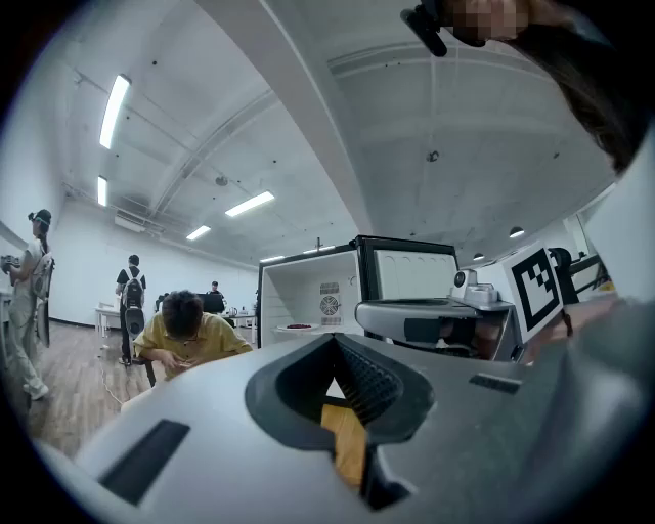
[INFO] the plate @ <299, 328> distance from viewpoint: 0.512 m
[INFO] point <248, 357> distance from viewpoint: 0.068 m
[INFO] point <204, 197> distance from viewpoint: 2.958 m
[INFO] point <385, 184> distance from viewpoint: 2.855 m
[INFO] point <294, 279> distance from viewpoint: 0.703 m
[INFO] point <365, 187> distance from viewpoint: 2.952 m
